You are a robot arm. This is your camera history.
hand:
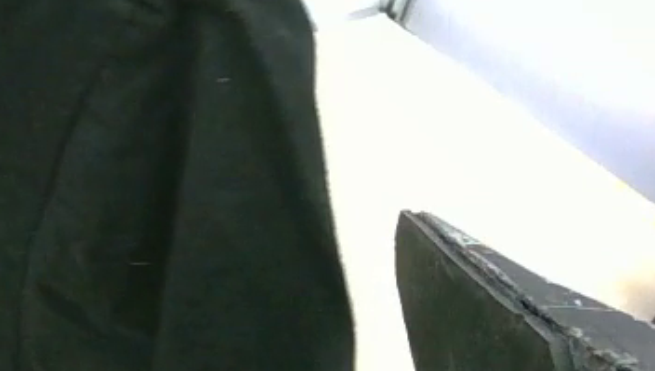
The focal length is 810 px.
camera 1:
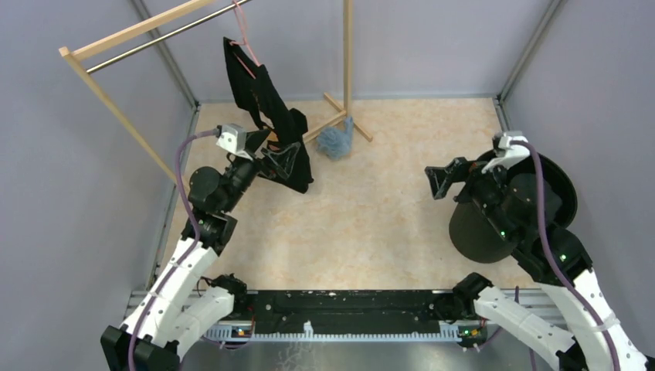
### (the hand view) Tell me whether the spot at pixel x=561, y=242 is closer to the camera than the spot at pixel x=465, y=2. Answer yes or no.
Yes

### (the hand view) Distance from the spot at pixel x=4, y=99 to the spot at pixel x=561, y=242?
Around 67.7 centimeters

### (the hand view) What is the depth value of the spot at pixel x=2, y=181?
Around 15.6 centimeters

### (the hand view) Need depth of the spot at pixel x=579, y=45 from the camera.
Around 91.7 centimeters

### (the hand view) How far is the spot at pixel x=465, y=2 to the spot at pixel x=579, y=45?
Around 14.7 centimeters

